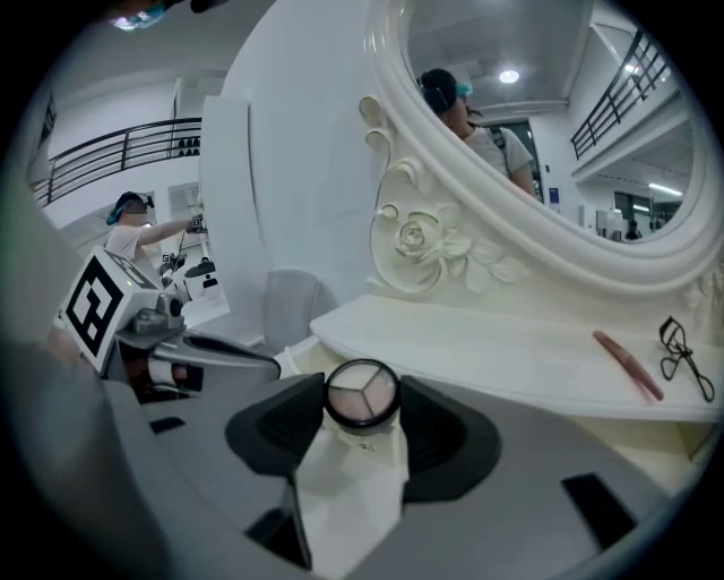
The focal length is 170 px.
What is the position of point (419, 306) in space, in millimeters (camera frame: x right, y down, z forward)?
(80, 23, 243)

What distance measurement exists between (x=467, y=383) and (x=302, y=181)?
545 millimetres

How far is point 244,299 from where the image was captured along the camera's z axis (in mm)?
730

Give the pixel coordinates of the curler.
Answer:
(686,356)

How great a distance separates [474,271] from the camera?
18.4 centimetres

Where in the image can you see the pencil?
(626, 366)

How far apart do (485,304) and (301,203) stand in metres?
0.50

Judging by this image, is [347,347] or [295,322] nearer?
[347,347]

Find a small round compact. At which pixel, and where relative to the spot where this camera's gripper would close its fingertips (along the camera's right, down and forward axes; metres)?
[360,392], offset (0.004, 0.009, -0.011)

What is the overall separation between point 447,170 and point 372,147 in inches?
4.89

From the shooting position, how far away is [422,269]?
226mm

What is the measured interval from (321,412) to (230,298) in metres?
0.85

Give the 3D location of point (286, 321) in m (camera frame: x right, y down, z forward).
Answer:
(-0.288, 0.112, 0.594)

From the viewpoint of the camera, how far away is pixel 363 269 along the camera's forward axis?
1.178ft

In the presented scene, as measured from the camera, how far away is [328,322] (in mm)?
235

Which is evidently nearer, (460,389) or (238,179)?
(460,389)

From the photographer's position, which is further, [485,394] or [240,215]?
[240,215]

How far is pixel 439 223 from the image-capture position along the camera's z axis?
0.617ft

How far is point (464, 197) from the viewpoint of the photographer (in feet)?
0.51

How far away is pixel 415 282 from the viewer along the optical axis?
24.2 centimetres
